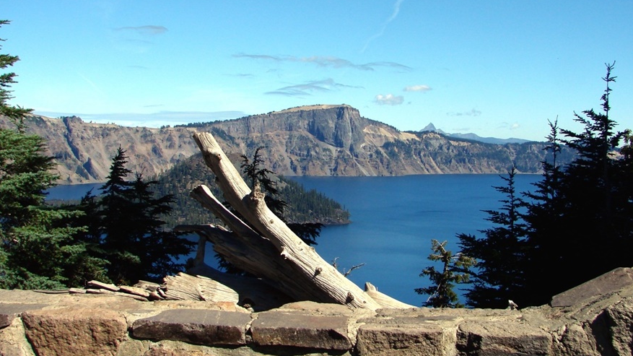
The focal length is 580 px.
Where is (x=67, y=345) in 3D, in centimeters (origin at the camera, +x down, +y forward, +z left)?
(71, 245, 105)

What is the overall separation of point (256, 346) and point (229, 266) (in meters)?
15.2

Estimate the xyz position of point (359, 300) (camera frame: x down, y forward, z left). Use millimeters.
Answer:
(953, 4508, -338)

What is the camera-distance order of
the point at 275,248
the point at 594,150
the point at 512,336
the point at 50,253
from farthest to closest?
the point at 594,150 > the point at 50,253 > the point at 275,248 > the point at 512,336

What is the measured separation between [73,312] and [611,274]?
94.1 inches

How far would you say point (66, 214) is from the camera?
49.0 feet

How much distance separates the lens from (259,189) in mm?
4408

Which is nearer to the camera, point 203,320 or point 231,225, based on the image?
point 203,320

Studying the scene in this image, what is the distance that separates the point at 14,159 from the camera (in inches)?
588

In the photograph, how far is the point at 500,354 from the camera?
216 centimetres

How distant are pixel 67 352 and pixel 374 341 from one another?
4.25 feet

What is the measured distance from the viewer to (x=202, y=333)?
2.37 metres

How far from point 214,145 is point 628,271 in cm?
285

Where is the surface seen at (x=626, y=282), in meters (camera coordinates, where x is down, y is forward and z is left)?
(0.45, 2.47, -1.34)

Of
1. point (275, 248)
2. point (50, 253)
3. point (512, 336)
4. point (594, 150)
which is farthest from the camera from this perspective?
point (594, 150)

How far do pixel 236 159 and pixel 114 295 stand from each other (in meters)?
20.1

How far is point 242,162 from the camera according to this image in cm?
1960

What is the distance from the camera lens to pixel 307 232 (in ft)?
61.3

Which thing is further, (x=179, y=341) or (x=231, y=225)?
(x=231, y=225)

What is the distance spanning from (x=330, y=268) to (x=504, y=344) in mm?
2491

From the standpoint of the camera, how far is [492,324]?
2.27m

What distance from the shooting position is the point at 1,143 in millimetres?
14965
